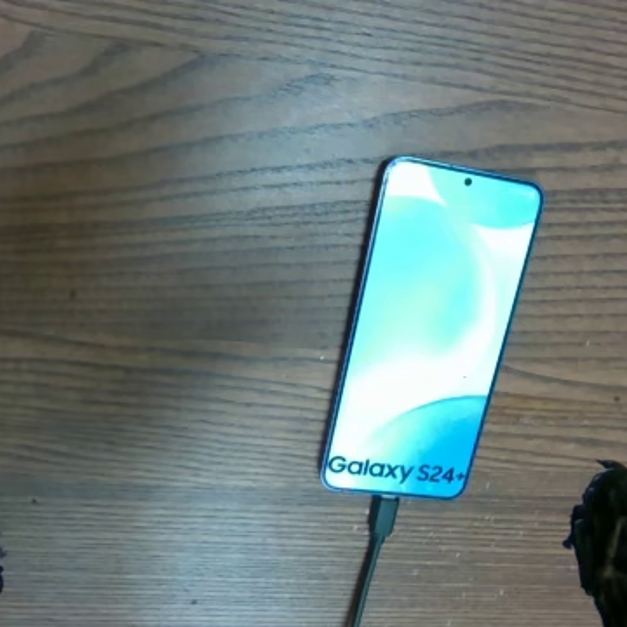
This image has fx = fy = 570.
Question: Can I get the width of the phone at [455, 215]?
[A] 2.9 inches
[B] 1.1 inches
[C] 1.8 inches
Answer: [A] 2.9 inches

